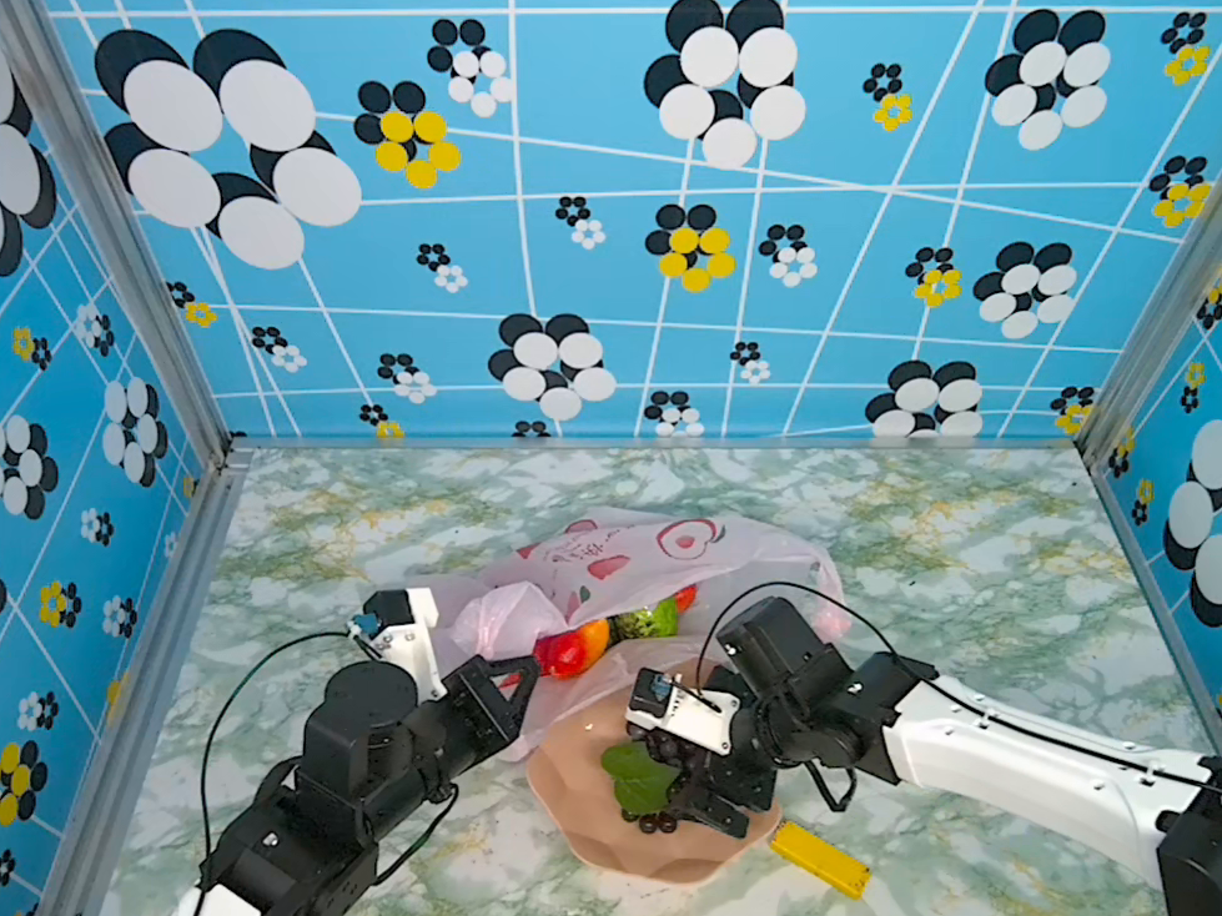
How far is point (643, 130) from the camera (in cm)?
93.9
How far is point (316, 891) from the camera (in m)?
0.536
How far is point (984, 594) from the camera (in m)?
1.075
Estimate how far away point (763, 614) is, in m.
0.687
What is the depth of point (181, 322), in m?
1.121
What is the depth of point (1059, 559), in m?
1.104
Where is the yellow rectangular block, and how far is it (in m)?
(834, 866), 0.868 m
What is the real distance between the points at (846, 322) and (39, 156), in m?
0.886
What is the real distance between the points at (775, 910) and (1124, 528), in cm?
71.7
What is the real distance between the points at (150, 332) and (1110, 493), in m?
1.238
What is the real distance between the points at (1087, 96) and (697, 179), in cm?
38.9
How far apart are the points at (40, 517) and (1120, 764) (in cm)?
93.7
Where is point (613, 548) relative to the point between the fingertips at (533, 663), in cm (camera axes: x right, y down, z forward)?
6.9, -9.0, 17.6
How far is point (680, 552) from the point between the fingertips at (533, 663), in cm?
22.0
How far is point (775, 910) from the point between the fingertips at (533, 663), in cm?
34.2
